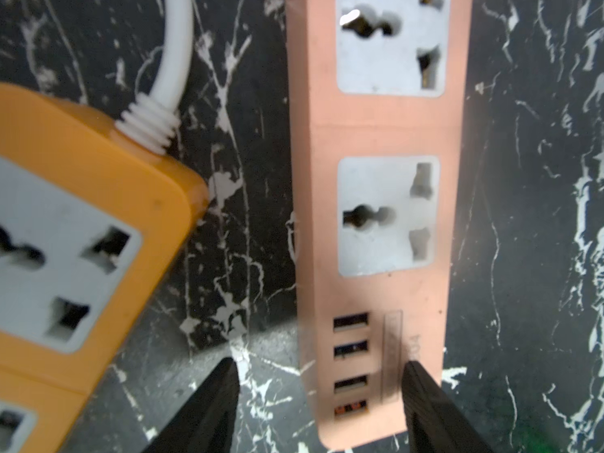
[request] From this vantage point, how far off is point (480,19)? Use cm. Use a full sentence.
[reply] From where the picture was taken, point (480,19) is about 10.3 centimetres away.
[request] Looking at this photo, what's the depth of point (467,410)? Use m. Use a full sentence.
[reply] From where the picture was taken, point (467,410) is about 0.147 metres away.
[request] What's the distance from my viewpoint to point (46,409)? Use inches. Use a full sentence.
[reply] From the viewpoint of this photo, point (46,409) is 2.8 inches away.
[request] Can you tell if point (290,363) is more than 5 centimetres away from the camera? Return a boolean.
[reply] True
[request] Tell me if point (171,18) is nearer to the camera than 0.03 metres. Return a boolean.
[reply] False
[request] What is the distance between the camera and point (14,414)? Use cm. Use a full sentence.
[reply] Point (14,414) lies at roughly 7.2 centimetres from the camera.
